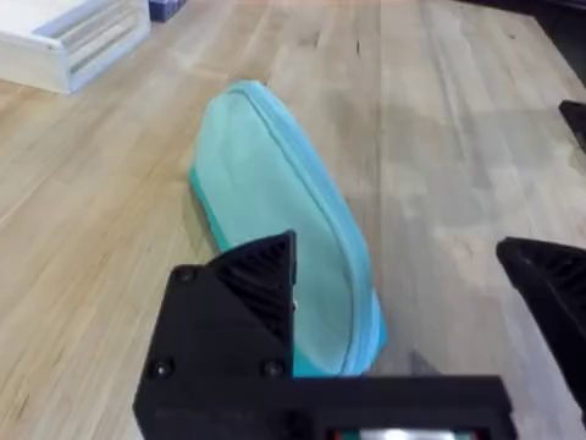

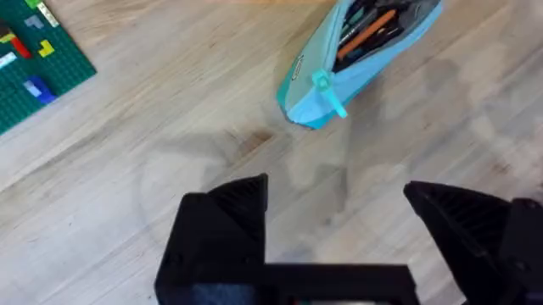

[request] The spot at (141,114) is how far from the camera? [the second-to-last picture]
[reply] 18.5 inches.
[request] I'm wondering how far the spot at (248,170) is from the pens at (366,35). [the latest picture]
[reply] 9.3 inches.
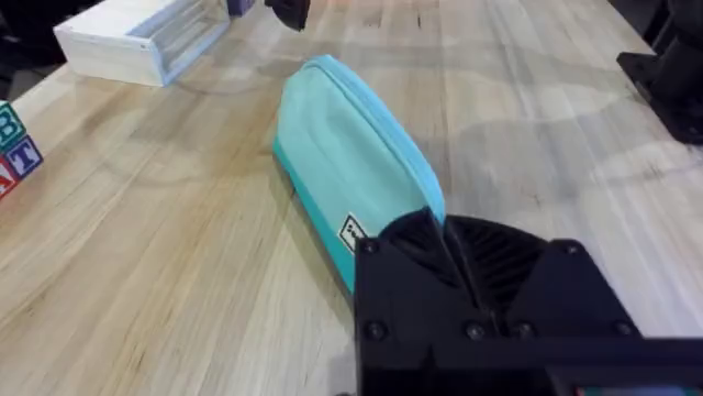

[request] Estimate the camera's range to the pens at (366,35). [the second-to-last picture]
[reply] 15.8 inches.
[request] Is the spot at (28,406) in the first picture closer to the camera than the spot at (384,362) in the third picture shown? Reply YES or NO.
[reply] NO.
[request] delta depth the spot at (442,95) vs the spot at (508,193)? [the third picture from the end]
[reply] 6.7 inches.
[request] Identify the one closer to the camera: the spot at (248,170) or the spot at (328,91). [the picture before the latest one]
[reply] The spot at (328,91).
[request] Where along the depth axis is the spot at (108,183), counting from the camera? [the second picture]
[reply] 15.4 inches.
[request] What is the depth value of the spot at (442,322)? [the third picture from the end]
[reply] 12.3 inches.
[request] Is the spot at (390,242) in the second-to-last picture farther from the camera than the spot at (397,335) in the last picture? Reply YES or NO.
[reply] YES.
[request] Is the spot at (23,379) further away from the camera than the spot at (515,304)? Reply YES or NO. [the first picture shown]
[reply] NO.
